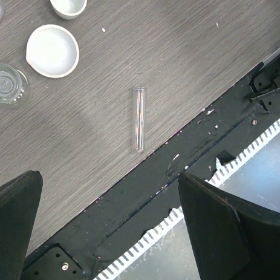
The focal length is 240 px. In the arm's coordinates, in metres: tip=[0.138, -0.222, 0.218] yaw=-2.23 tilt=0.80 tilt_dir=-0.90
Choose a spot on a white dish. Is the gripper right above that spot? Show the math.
White dish: pixel (53, 49)
Going straight down, the gripper lands at: (77, 144)
Error right in the image ≈ -0.033 m
Error up in the image ≈ 0.125 m
Image right, in the arm's axes = (cos(yaw), sin(yaw)) = (cos(-2.23), sin(-2.23)) = (-0.612, -0.790)
Image up, in the arm's axes = (-sin(yaw), cos(yaw)) = (0.790, -0.612)
Move = error right × image right + error up × image up = -0.033 × (-0.612, -0.790) + 0.125 × (0.790, -0.612) = (0.119, -0.050) m
Target = tip + move = (0.138, -0.222) + (0.119, -0.050) = (0.257, -0.272) m
Distance to move = √(0.119² + (-0.050)²) = 0.129 m
Lined up (within 0.02 m)? 0.129 ≥ 0.02, so no
